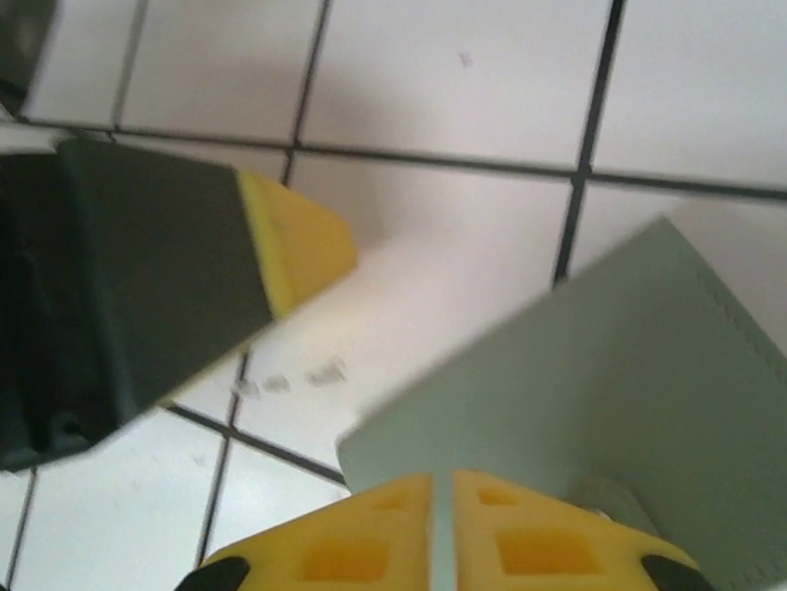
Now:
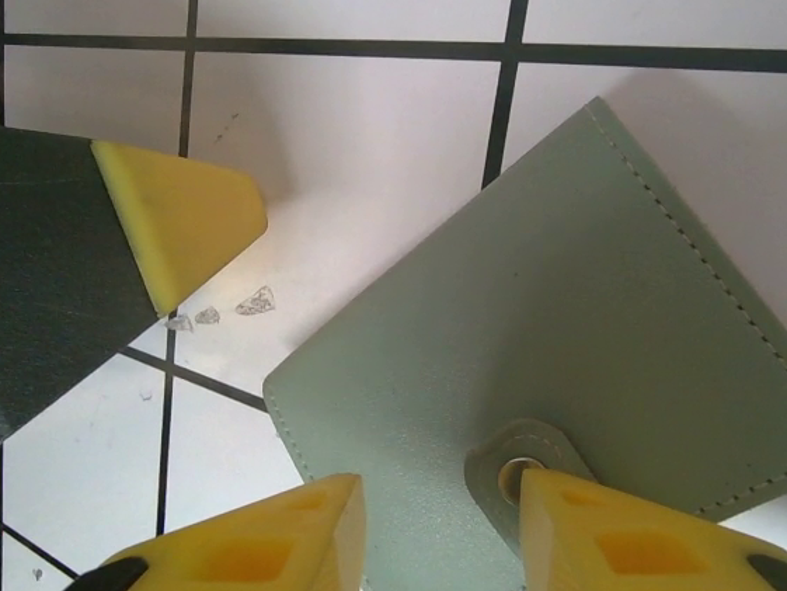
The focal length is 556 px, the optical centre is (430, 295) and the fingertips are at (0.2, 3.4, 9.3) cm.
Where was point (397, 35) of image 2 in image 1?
[480, 152]
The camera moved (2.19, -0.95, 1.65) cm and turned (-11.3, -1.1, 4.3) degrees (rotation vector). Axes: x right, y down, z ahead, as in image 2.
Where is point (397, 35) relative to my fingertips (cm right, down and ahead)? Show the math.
Match in image 1: (480, 152)
Lens distortion: small
Without the rotation = (480, 152) rotated by (11.3, 1.1, -4.3) degrees = (479, 23)
Parallax in x = 479 - 397 = 82 px
Pixels from centre = 479 - 430 = 49 px
Depth = (focal length * move right - pixels from centre * move ahead) / parallax = (556 * 2.19 - 49 * 1.65) / 82 = (1217.64 - 80.85) / 82 = 1136.79 / 82 = 13.9 cm
Right of the camera = (x - centre x) * depth / focal length = (397 - 430) * 13.9 / 556 = -0.8 cm
Down from the camera = (y - centre y) * depth / focal length = (35 - 295) * 13.9 / 556 = -6.5 cm
From the fingertips = (right, down, depth) - fingertips = (-0.8, -6.5, 13.9) - (0.2, 3.4, 9.3) = (-1.0, -9.9, 4.6) cm
Between the fingers? no
